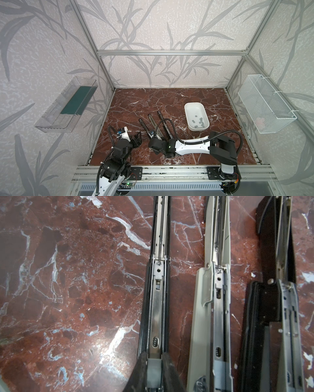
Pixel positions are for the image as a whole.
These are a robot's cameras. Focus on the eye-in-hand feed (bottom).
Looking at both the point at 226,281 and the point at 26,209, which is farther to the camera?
the point at 26,209

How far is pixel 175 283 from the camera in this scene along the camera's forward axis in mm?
150

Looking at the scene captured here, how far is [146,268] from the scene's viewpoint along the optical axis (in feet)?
0.482

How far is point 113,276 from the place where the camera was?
0.501 feet

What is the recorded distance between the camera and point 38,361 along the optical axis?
0.130 metres

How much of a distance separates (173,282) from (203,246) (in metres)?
0.072

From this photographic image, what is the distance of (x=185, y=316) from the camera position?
141mm

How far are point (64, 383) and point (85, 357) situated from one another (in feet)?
0.105

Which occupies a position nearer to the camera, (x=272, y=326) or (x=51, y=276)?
(x=272, y=326)

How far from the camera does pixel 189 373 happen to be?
12.4 cm

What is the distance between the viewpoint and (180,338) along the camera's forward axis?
0.443 ft

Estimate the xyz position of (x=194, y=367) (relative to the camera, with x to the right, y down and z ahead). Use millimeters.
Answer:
(47, 76, 122)

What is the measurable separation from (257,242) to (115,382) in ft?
0.856

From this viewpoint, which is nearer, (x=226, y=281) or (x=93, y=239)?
(x=226, y=281)

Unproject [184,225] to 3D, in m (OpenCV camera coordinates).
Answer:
(0.049, -0.100, 0.171)

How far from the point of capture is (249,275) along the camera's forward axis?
0.153 m

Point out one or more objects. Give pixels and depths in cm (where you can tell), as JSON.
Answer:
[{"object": "grey staple strip", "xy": [153, 367], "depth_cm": 8.5}, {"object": "black stapler", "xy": [159, 300]}]

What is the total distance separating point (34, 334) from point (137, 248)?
0.548 feet
